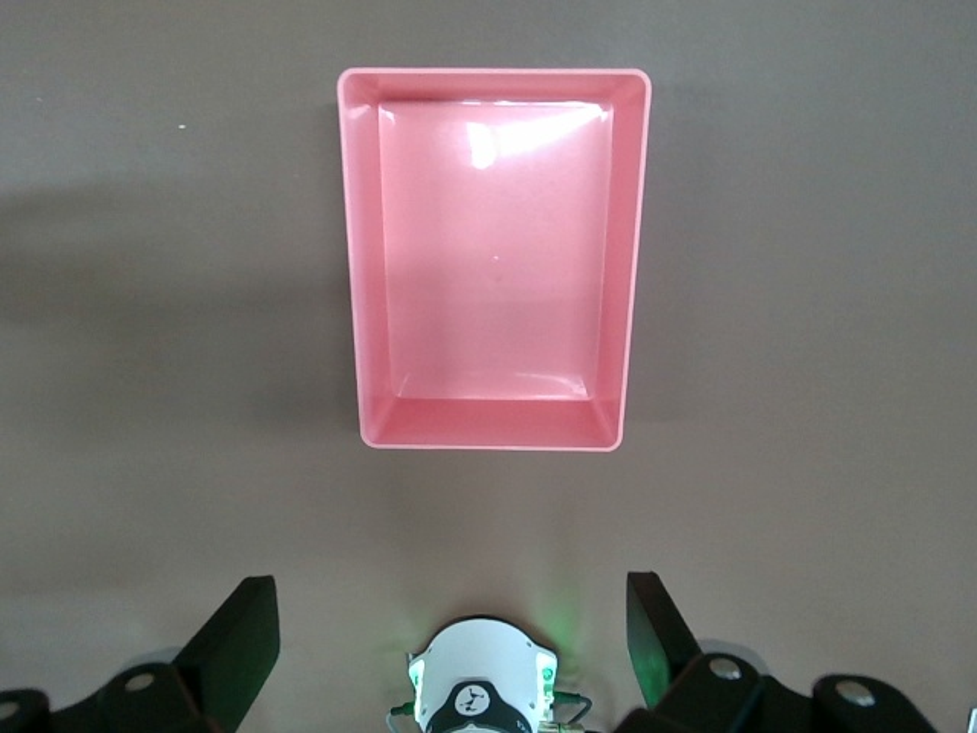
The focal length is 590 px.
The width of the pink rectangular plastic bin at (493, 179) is 24.3 centimetres.
